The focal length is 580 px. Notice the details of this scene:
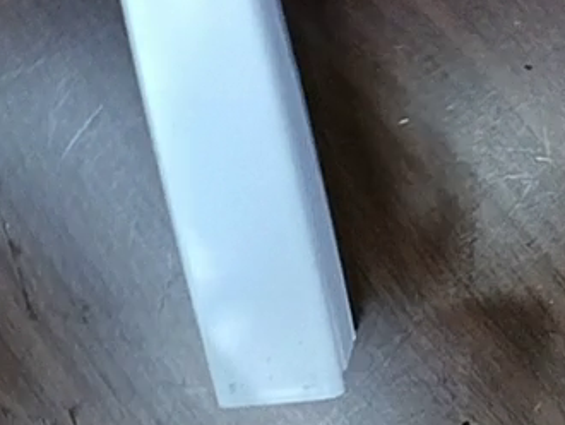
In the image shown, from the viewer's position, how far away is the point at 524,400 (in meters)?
0.136

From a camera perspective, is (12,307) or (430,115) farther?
(12,307)

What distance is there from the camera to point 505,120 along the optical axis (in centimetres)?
12.6

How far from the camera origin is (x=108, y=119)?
147 millimetres

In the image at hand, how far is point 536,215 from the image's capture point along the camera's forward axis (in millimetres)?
129

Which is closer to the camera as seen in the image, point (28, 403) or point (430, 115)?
point (430, 115)

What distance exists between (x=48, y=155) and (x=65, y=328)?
0.051m

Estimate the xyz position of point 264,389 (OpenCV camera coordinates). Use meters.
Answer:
(-0.003, 0.038, 0.121)

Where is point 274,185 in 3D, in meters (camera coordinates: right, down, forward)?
(-0.002, -0.005, 0.115)

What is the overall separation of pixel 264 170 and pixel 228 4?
34mm

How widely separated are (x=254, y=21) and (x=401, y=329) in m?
0.081

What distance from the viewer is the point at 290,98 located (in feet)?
0.376

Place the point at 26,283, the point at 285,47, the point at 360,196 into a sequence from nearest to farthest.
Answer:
1. the point at 285,47
2. the point at 360,196
3. the point at 26,283

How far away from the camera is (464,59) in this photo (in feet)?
0.413

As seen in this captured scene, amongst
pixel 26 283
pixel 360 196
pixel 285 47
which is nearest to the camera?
pixel 285 47

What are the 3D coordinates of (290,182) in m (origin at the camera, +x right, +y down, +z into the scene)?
(0.002, -0.006, 0.115)

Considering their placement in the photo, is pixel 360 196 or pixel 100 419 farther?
pixel 100 419

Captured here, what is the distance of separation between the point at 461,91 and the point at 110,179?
92mm

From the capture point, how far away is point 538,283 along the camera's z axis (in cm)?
13.1

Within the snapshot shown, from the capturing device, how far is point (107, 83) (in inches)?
5.71

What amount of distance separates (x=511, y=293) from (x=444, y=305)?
0.017 meters

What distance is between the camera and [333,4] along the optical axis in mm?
130
